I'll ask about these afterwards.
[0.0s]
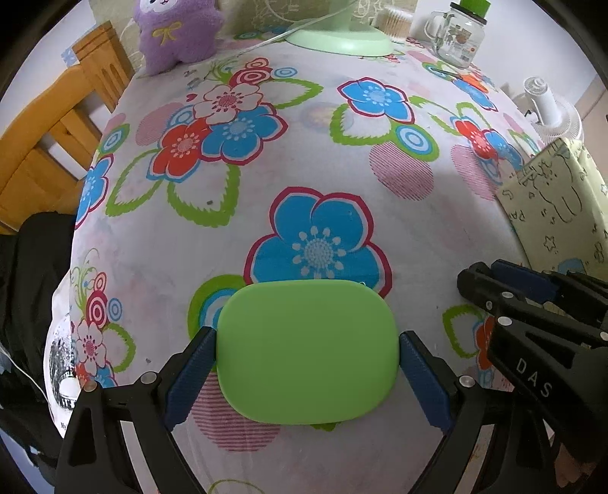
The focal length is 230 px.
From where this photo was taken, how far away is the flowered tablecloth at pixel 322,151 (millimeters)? 158
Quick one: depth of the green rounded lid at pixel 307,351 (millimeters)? 103
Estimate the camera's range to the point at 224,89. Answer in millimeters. 183
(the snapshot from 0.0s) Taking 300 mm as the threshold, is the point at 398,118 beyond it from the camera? nope
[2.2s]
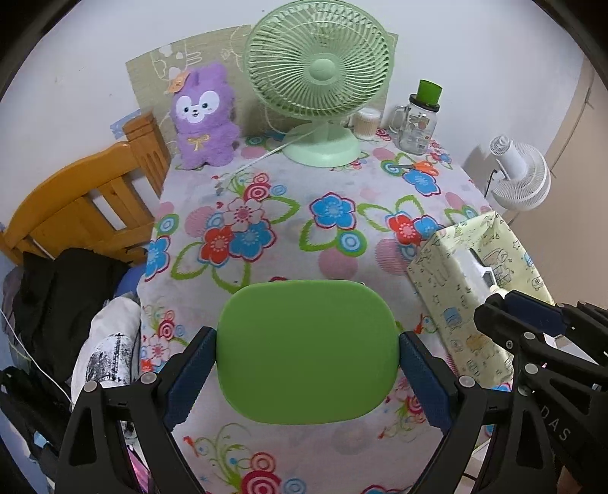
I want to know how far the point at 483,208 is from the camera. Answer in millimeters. 401
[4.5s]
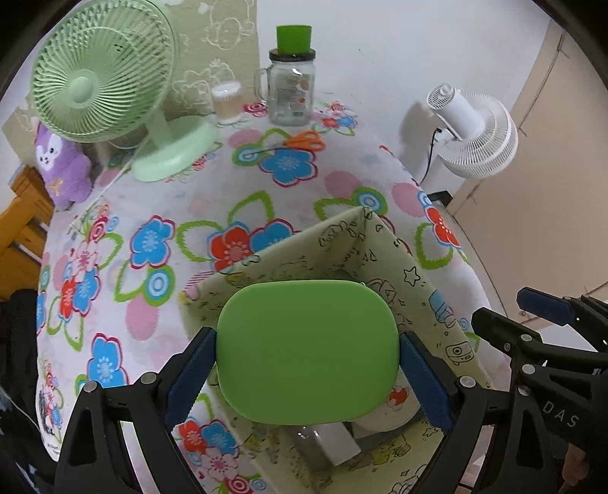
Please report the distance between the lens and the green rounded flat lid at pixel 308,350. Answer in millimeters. 104
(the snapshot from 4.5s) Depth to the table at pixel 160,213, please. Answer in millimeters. 276
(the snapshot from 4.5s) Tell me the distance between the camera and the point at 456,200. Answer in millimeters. 1120
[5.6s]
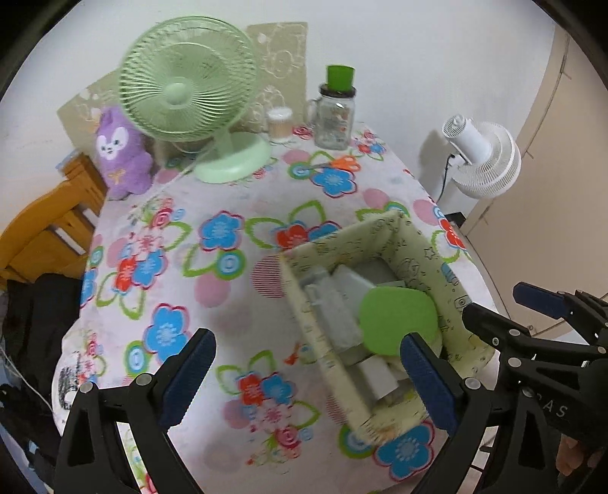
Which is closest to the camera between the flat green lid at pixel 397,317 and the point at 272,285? flat green lid at pixel 397,317
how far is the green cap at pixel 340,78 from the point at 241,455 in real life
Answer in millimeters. 594
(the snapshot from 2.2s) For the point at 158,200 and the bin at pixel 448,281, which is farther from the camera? point at 158,200
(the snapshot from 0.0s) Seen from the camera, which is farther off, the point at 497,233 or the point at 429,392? point at 497,233
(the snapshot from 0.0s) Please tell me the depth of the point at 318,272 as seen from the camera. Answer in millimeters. 134
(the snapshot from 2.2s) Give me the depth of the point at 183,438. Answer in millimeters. 201
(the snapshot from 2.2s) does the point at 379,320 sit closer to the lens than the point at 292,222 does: yep
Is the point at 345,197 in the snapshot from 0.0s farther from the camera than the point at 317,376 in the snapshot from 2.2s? yep
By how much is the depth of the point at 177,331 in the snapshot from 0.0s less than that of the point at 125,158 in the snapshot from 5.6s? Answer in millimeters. 211
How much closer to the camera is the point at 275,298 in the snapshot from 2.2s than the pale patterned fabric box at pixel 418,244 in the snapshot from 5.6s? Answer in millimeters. 123
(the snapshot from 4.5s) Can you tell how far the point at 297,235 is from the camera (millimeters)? 155
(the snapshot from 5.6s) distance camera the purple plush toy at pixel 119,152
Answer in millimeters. 318
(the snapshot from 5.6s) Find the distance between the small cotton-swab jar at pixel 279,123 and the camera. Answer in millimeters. 432
